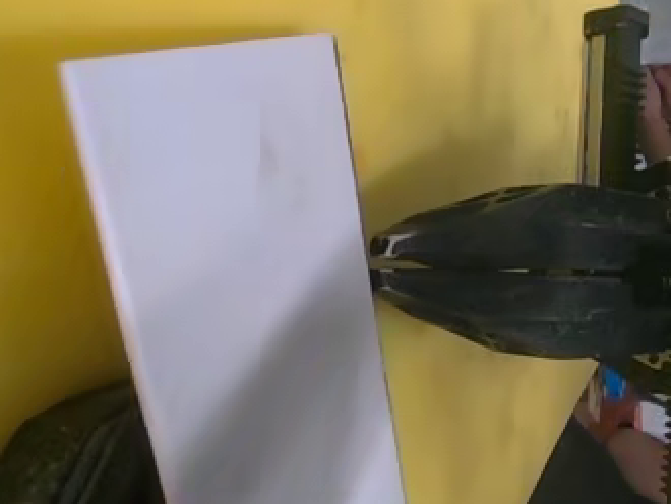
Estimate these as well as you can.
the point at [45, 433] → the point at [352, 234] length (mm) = 52
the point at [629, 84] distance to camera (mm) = 183
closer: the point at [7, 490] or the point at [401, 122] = point at [7, 490]
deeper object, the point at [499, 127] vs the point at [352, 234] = point at [499, 127]
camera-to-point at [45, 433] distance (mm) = 73
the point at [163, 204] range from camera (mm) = 70
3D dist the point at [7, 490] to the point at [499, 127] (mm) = 166
